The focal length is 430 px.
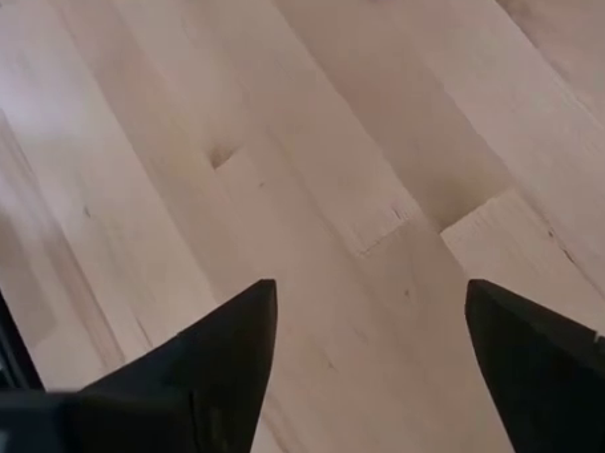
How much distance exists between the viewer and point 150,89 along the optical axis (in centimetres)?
30.8

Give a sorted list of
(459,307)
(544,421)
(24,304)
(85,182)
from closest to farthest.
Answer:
1. (544,421)
2. (459,307)
3. (85,182)
4. (24,304)

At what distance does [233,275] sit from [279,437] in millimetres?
104

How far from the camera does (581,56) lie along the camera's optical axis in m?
0.196

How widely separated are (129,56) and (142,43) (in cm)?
1.5

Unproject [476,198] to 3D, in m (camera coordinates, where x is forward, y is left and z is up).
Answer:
(0.217, -0.091, 0.015)

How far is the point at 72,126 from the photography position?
341mm

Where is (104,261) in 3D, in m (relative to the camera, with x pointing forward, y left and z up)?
(0.328, 0.145, -0.025)

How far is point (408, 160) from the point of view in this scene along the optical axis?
0.231m

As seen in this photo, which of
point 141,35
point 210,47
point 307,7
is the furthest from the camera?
point 141,35

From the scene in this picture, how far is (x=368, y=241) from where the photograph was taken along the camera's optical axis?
241 mm

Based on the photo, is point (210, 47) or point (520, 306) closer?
point (520, 306)

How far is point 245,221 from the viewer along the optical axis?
27.6 centimetres

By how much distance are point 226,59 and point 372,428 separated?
0.243 metres

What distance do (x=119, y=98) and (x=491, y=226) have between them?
269 millimetres

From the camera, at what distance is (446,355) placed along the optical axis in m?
0.224

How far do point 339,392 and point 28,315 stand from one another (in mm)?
271

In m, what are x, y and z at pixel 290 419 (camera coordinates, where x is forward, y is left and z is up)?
(0.264, 0.007, -0.118)

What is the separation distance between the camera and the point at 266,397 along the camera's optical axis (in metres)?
0.270

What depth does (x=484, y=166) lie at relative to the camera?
21.5 cm

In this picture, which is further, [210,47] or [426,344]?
[210,47]

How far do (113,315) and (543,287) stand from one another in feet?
0.937
